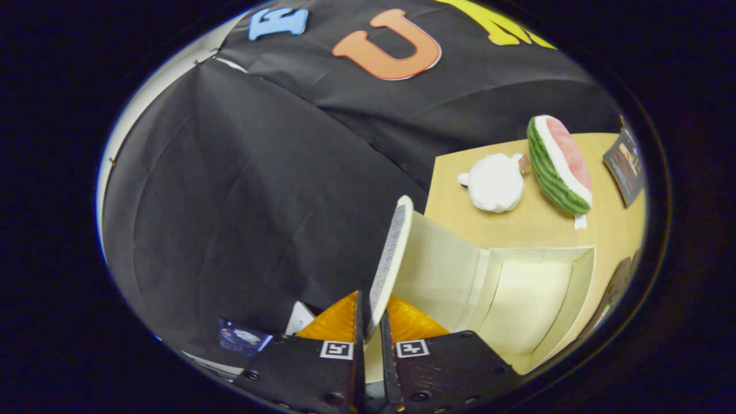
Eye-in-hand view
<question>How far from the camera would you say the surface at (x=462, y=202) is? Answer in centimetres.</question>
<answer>52.7cm</answer>
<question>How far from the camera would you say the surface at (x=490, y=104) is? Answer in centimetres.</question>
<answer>43.0cm</answer>
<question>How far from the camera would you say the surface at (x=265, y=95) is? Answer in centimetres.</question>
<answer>55.9cm</answer>
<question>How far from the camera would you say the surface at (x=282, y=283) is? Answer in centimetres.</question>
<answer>78.3cm</answer>
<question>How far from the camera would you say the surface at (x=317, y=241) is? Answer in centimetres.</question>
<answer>84.0cm</answer>
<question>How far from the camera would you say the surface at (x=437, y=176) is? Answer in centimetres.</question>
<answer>66.7cm</answer>
